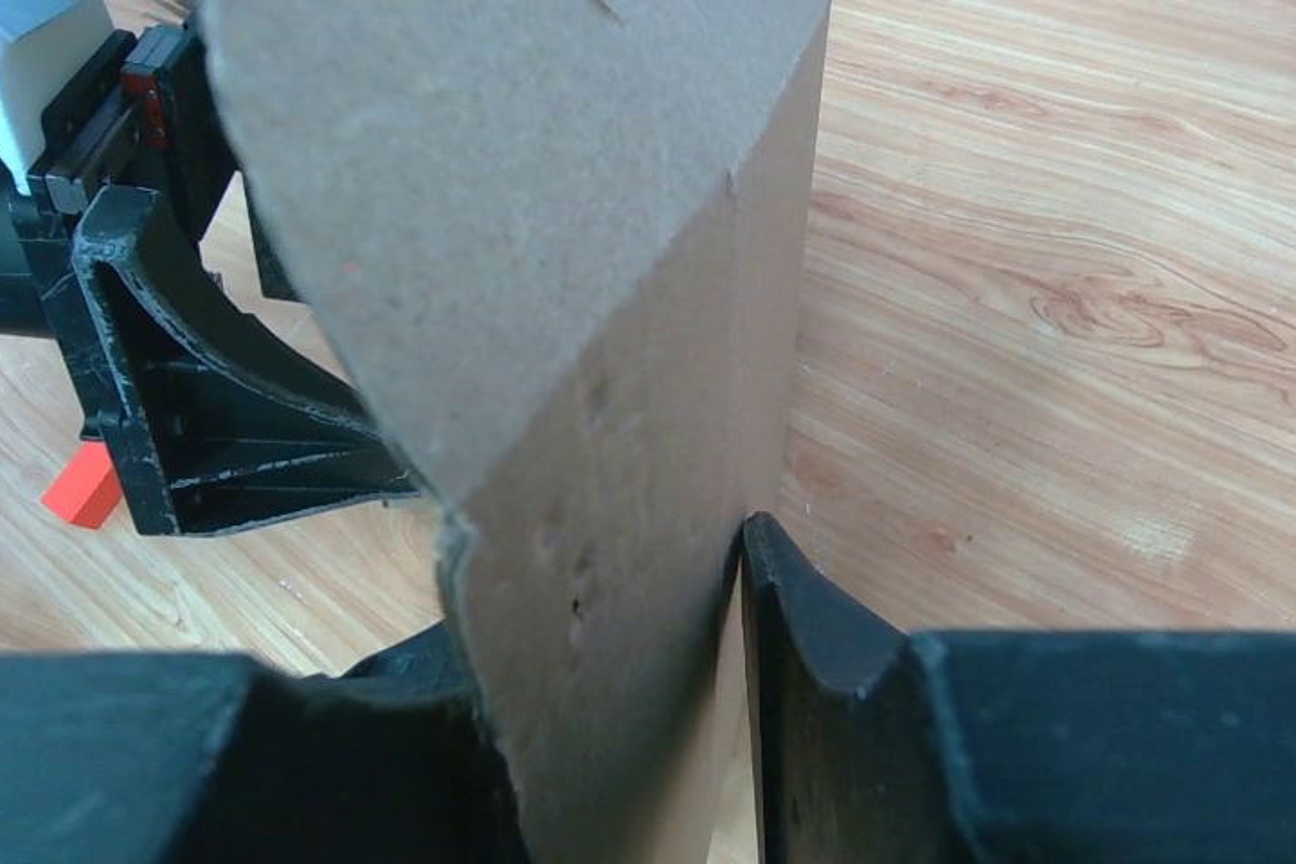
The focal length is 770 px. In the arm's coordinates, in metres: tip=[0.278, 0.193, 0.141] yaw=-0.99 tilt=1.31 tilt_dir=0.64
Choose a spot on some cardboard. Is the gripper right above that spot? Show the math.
Cardboard: at (530, 162)
Going straight down, the gripper lands at: (685, 520)
Error right in the picture ≈ 0.009 m, ignoring height (the point only appears left of the landing spot because of the viewpoint)
Error up in the picture ≈ 0.003 m
Picture right, in the arm's axes = (cos(yaw), sin(yaw)) = (cos(-0.99), sin(-0.99)) = (0.549, -0.836)
Picture up, in the arm's axes = (-sin(yaw), cos(yaw)) = (0.836, 0.549)
Move = error right × picture right + error up × picture up = 0.009 × (0.549, -0.836) + 0.003 × (0.836, 0.549) = (0.007, -0.006) m
Goal = tip + move = (0.278, 0.193) + (0.007, -0.006) = (0.285, 0.187) m
Distance to move = √(0.007² + (-0.006)²) = 0.009 m
Lined up (within 0.02 m)? 0.009 < 0.02, so yes
